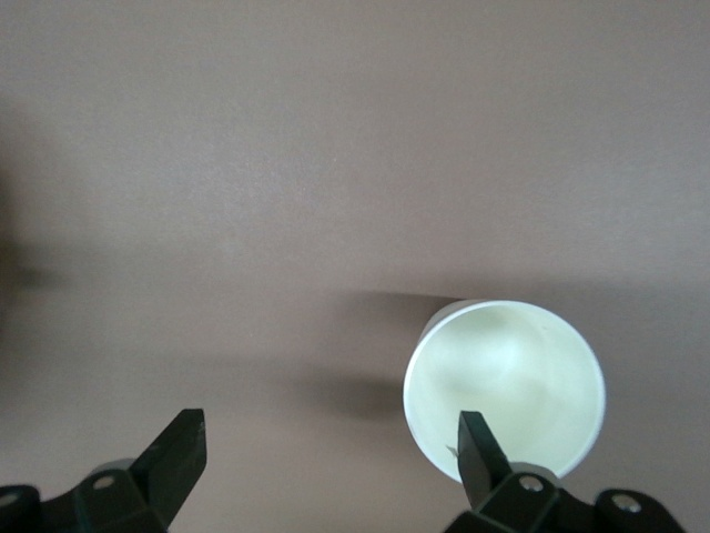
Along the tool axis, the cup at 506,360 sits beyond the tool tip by 8.5 centimeters.
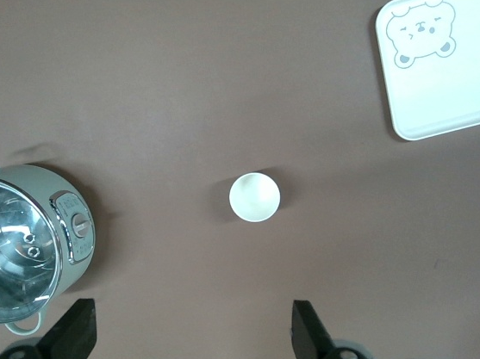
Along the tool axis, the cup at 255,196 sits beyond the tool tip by 38.2 centimeters.
